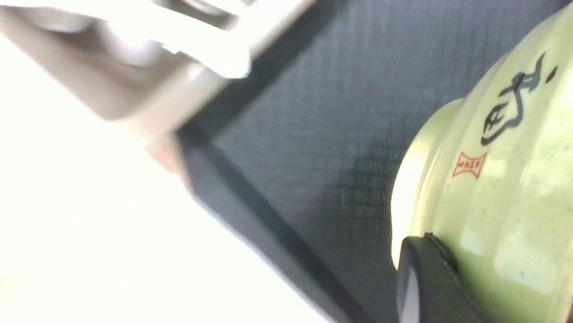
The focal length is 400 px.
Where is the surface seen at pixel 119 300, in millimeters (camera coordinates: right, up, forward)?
(-108, -86, 260)

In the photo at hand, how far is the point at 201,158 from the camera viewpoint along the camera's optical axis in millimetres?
254

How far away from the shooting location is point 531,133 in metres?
0.086

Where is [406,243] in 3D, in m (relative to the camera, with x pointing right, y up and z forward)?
(0.035, -0.023, 0.118)

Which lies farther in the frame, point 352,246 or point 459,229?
point 352,246

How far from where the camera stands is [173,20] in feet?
0.488

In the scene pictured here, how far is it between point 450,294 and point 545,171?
3.1 cm

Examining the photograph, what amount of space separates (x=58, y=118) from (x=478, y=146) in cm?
22.4

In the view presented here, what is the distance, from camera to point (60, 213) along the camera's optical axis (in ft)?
0.801

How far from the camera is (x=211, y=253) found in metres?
0.263

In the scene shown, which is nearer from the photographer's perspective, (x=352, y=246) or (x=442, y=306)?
(x=442, y=306)

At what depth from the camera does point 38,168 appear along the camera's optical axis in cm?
23.8

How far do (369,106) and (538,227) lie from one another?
200 mm

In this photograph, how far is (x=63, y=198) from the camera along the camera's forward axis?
0.243 m

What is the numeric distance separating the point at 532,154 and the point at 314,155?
7.40 inches

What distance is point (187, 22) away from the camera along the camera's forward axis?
151 mm

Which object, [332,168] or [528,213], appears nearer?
[528,213]

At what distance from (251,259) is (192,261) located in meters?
0.038

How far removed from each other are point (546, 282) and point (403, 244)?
5.0cm

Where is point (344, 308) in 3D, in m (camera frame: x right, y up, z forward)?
(0.040, -0.100, 0.287)

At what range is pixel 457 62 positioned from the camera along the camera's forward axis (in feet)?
0.913
